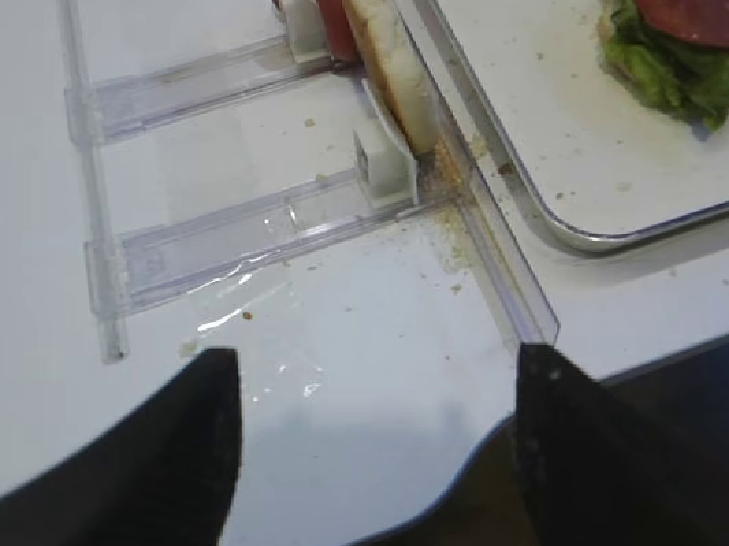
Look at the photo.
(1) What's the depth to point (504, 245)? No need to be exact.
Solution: 30 centimeters from the camera.
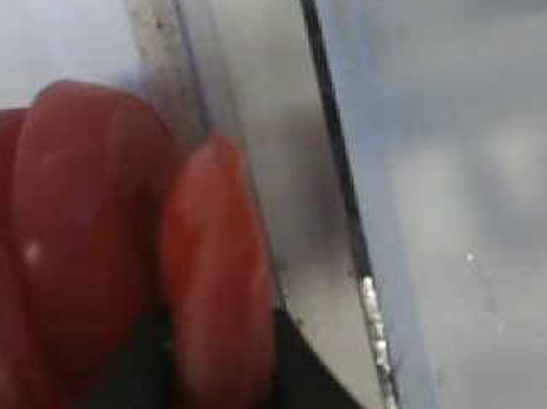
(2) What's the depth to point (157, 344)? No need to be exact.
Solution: 10 centimeters from the camera.
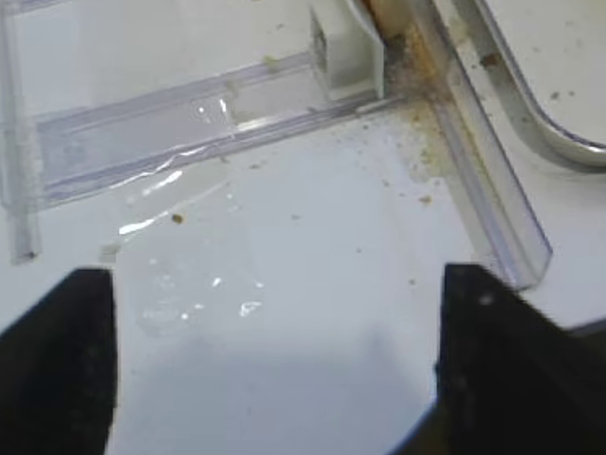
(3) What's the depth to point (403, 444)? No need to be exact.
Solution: 26 centimeters from the camera.
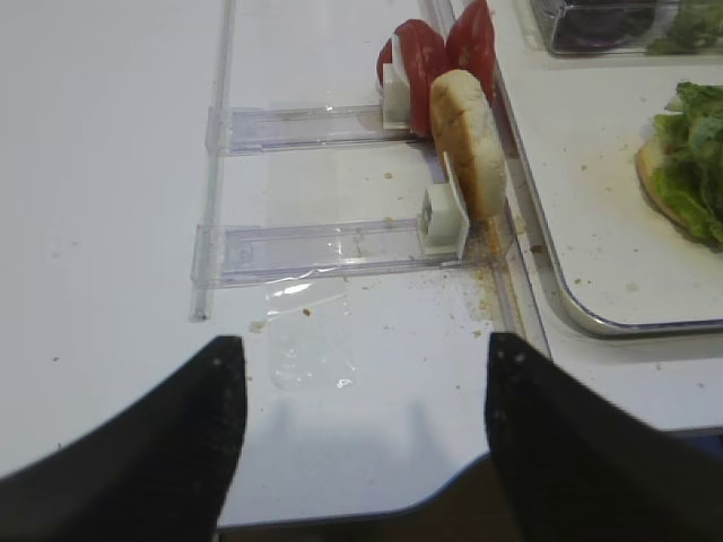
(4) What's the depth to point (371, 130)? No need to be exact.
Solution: 38 centimeters from the camera.
